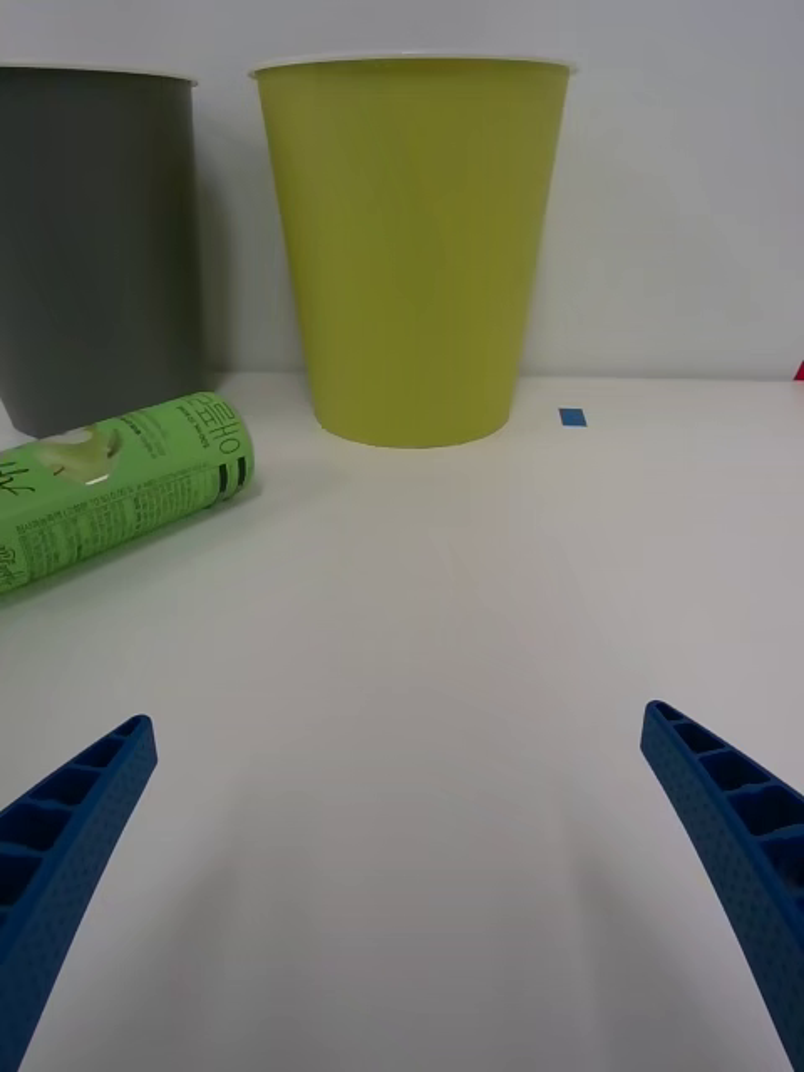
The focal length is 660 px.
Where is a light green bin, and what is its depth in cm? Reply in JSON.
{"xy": [411, 252], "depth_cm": 39.4}
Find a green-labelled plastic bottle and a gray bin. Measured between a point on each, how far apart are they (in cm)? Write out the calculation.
Green-labelled plastic bottle: at (116, 486), depth ~ 32.5 cm
Gray bin: at (101, 252), depth ~ 42.3 cm
Offset across the image ~ 16.9 cm
Depth offset = 42.3 - 32.5 = 9.8 cm
Distance = sqrt(offset across the image**2 + depth offset**2) = sqrt(16.9**2 + 9.8**2) = 19.5 cm
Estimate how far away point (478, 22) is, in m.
0.47
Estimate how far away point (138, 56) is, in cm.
50.3
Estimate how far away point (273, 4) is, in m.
0.48
